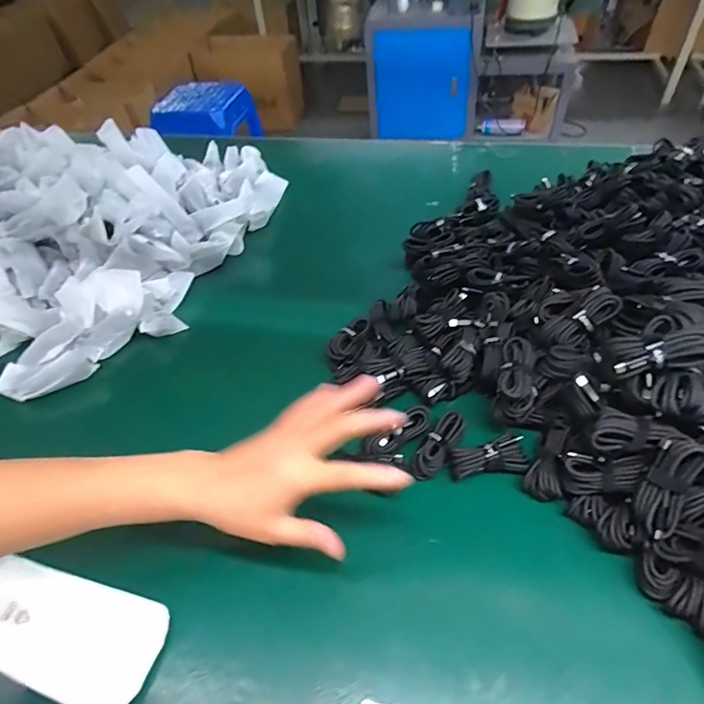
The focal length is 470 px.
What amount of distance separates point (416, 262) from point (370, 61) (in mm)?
1671

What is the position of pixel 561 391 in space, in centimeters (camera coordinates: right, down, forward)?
(21.5, 4.1, 47.1)

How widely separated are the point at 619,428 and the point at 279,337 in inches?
17.14

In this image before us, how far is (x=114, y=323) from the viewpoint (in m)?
0.625

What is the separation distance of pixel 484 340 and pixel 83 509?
40.2cm

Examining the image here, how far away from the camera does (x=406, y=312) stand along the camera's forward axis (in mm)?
577

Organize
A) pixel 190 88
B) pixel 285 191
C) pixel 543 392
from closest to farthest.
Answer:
pixel 543 392, pixel 285 191, pixel 190 88

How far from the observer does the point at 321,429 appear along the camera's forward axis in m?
0.371

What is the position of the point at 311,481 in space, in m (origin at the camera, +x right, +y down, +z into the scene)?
(-0.031, 0.099, 0.352)

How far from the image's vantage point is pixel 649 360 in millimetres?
381

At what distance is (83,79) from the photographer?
185.6 cm

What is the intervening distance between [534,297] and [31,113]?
7.200ft

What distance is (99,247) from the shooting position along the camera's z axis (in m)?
0.695

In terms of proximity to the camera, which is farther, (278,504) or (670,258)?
(670,258)

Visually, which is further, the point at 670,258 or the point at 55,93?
the point at 55,93

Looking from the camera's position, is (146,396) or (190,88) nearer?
(146,396)

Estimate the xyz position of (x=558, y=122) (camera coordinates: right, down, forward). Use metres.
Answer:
(0.936, -1.038, 2.090)

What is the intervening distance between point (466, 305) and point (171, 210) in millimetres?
483

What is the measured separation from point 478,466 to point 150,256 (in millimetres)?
531

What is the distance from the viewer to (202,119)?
5.091 feet

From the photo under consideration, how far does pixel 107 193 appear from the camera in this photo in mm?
706

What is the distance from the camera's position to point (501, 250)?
63.8 cm

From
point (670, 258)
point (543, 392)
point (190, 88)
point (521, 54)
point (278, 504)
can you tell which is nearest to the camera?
point (278, 504)
